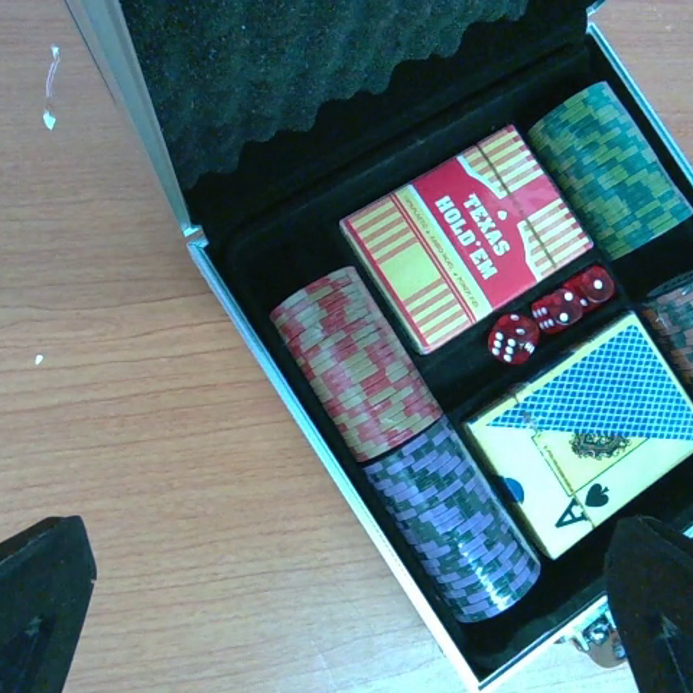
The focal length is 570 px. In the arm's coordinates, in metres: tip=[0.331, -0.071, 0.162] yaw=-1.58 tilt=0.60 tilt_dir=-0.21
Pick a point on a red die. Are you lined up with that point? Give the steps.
Red die: pixel (516, 332)
Where the gripper would land if lowered vertically: (302, 482)
Gap right in the picture ≈ 0.089 m
Gap up in the picture ≈ 0.063 m
Picture right, in the arm's axes = (cos(yaw), sin(yaw)) = (cos(-1.58), sin(-1.58)) = (-0.009, -1.000)
Picture up, in the arm's axes = (-sin(yaw), cos(yaw)) = (1.000, -0.009)
Move = gap right × picture right + gap up × picture up = 0.089 × (-0.009, -1.000) + 0.063 × (1.000, -0.009) = (0.062, -0.090) m
Goal = tip + move = (0.331, -0.071) + (0.062, -0.090) = (0.393, -0.161) m
Length of the move = √(0.062² + (-0.090)²) = 0.109 m
Lined up (within 0.02 m)? 0.109 ≥ 0.02, so no
